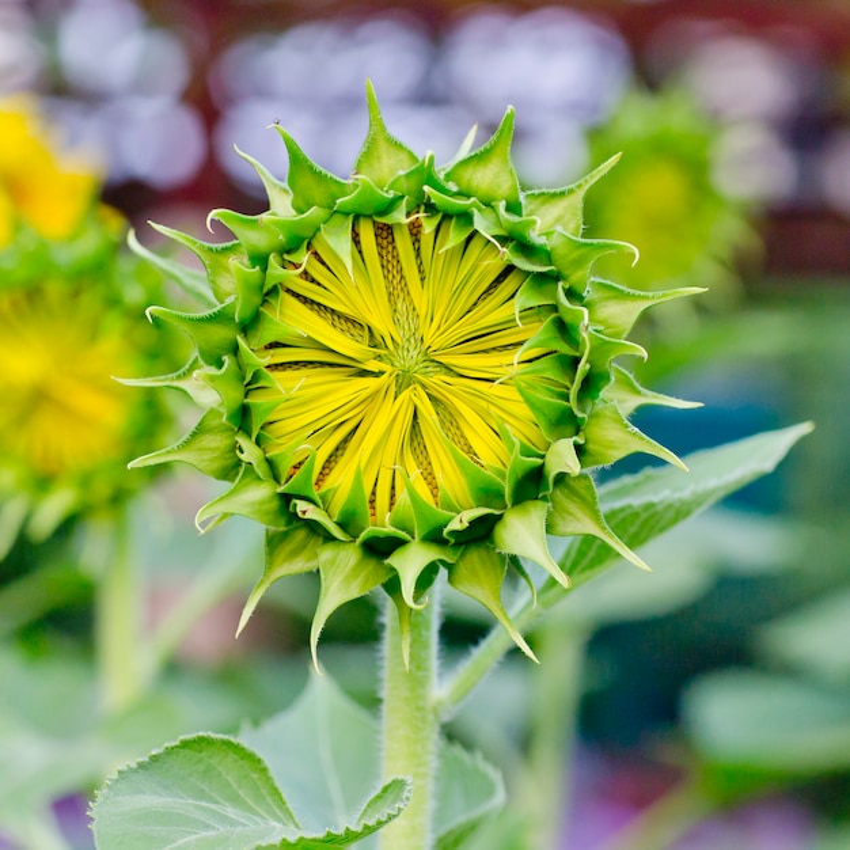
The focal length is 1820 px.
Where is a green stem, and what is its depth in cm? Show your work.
Location: (118, 623)
Edge pixels: (118, 516), (118, 710)
Size in pixels = 710 - 516 = 194 px
Physical size ≈ 6.0 cm
Distance = focal length * physical size / size in pixels = 1820 * 6.0 / 194 = 56.3 cm
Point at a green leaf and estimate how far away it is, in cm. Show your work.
Location: (678, 493)
Edge pixels: (561, 558), (808, 422)
Size in pixels = sqrt((808 - 561)^2 + (558 - 422)^2) = 282 px
Physical size ≈ 6.1 cm
Distance = focal length * physical size / size in pixels = 1820 * 6.1 / 282 = 39.4 cm
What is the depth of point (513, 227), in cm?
34.7
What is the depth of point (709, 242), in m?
0.74
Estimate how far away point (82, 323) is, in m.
0.52
